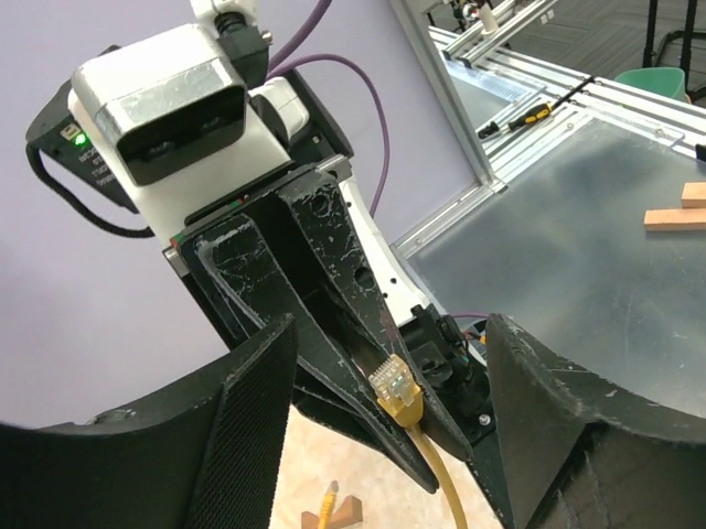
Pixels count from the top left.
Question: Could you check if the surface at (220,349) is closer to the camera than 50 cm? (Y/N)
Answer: N.

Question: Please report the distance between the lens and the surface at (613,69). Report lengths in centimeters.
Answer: 215.6

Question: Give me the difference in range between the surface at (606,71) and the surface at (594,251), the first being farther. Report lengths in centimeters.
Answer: 153.6

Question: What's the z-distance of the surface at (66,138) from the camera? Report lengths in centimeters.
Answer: 20.7

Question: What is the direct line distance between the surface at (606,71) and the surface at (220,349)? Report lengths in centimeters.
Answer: 222.6

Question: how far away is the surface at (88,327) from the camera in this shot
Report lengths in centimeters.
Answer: 79.1

